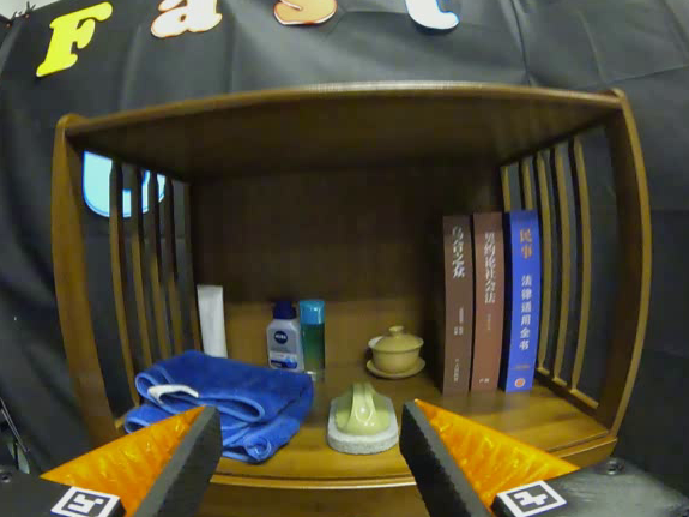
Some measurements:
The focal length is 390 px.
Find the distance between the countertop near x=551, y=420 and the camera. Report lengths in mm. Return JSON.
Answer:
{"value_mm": 365}
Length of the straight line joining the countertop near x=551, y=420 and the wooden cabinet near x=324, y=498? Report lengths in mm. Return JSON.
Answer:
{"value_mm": 265}
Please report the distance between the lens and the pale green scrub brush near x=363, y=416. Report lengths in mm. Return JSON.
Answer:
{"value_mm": 366}
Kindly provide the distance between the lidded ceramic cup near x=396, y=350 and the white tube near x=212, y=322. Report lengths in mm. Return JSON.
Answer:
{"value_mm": 280}
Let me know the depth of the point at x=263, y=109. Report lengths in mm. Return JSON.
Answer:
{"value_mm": 313}
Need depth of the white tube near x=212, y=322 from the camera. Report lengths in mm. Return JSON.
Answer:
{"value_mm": 573}
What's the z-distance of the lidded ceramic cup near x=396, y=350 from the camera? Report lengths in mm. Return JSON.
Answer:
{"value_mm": 543}
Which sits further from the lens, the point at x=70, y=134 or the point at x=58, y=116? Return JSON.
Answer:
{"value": "point at x=58, y=116"}
